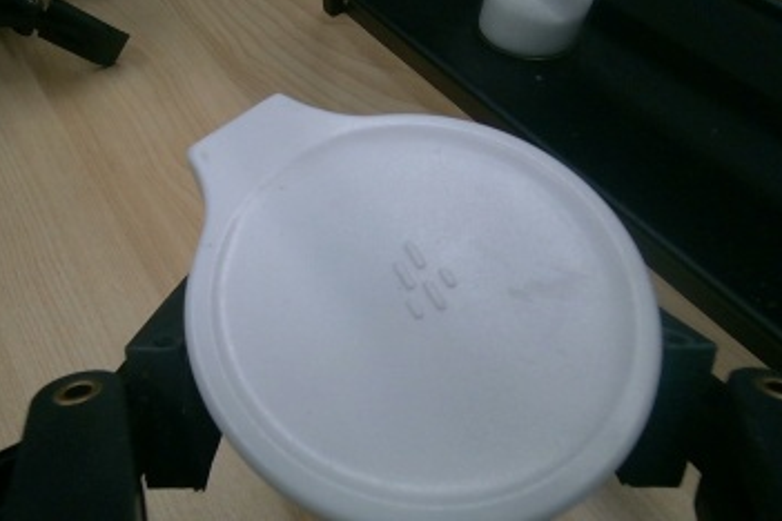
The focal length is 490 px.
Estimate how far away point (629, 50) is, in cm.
26.4
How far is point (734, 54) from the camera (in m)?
0.26
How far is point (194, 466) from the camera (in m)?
0.07
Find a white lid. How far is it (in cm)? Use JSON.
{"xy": [422, 328], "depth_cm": 5.5}
